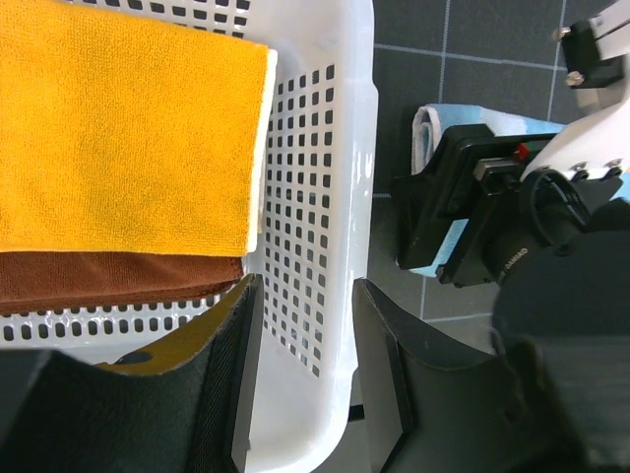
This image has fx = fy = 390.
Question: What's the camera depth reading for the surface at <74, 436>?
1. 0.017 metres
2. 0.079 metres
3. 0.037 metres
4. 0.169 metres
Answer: 3.

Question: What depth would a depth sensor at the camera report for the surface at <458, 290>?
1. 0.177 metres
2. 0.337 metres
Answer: 2.

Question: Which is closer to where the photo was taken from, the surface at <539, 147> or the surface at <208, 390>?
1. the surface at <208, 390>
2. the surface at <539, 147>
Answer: 1.

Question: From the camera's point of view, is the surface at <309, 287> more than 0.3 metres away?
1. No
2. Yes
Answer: 1.

